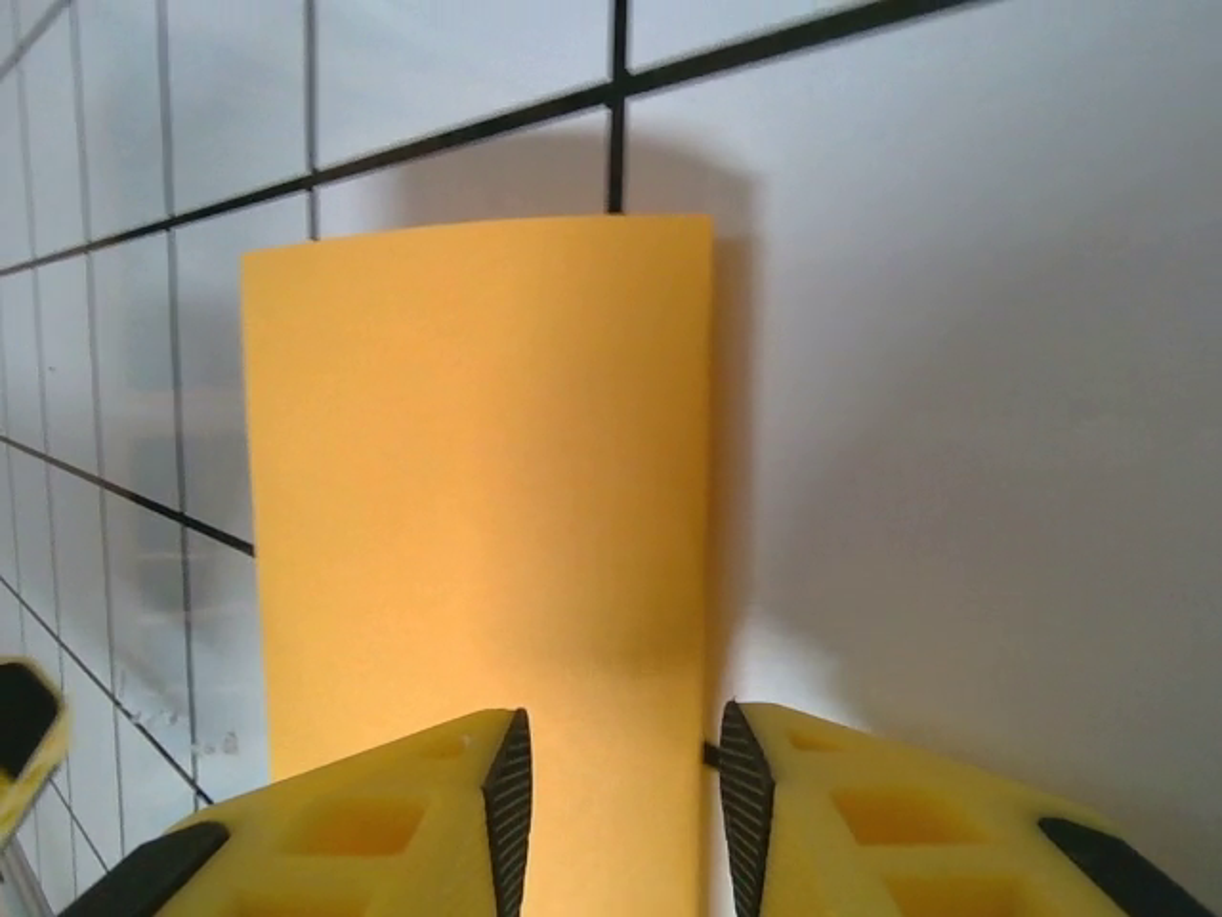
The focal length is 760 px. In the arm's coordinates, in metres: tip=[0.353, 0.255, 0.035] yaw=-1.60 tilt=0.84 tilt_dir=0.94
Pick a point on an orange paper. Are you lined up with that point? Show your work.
Orange paper: at (478, 396)
Going straight down, the gripper lands at: (734, 697)
Gap right in the image: about -0.030 m
Gap up in the image: about 0.045 m
Image right, in the arm's axes = (cos(yaw), sin(yaw)) = (cos(-1.60), sin(-1.60)) = (-0.029, -1.000)
Image up, in the arm's axes = (-sin(yaw), cos(yaw)) = (1.000, -0.029)
Move = gap right * image right + gap up * image up = -0.030 * (-0.029, -1.000) + 0.045 * (1.000, -0.029) = (0.046, 0.029) m
Goal = tip + move = (0.353, 0.255) + (0.046, 0.029) = (0.399, 0.284) m
Distance to move = sqrt(0.046^2 + 0.029^2) = 0.054 m
Lined up (within 0.02 m)? 0.054 >= 0.02, so no
